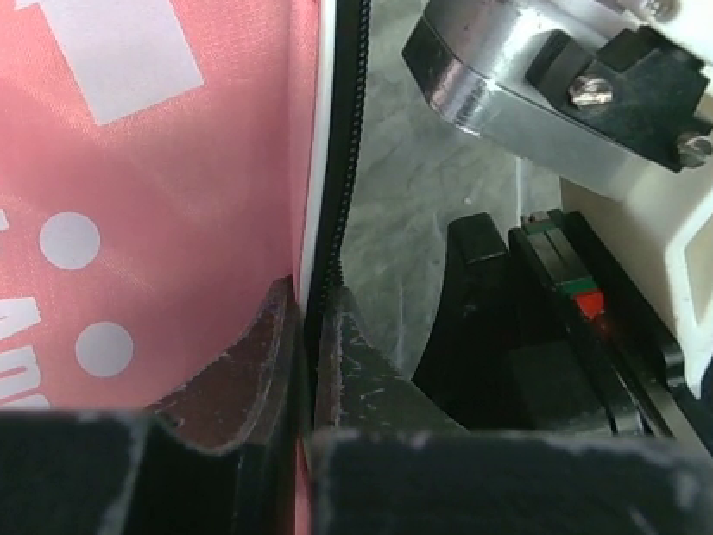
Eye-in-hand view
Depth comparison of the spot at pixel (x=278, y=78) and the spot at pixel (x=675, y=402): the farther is the spot at pixel (x=278, y=78).
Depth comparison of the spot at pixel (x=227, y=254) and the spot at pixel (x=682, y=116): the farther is the spot at pixel (x=227, y=254).
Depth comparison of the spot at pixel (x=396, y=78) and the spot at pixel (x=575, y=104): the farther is the spot at pixel (x=396, y=78).
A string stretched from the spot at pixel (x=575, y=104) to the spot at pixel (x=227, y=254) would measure 10.6cm.
